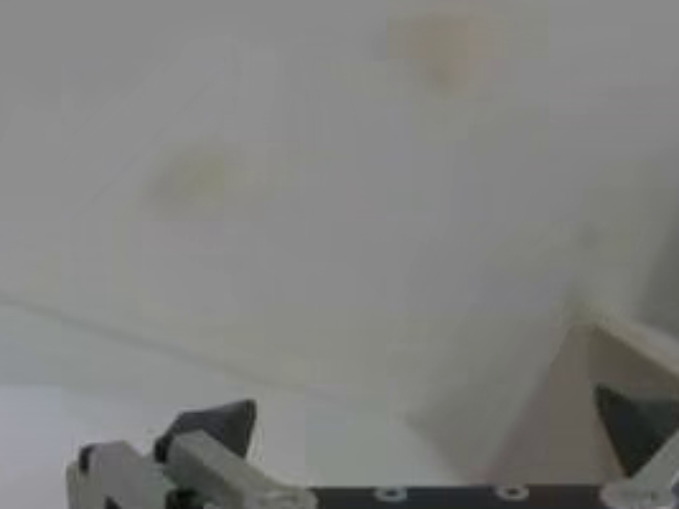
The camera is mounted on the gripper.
> dist the spot at pixel (x=110, y=179) to the spot at pixel (x=192, y=253)? In inches, please.
3.5in
> Can you tell how far the spot at pixel (x=255, y=105) is from the camera? In inches, please.
27.3in
> Looking at this photo, is the spot at pixel (x=560, y=505) or the spot at pixel (x=497, y=370) farther from where the picture was taken?
the spot at pixel (x=497, y=370)
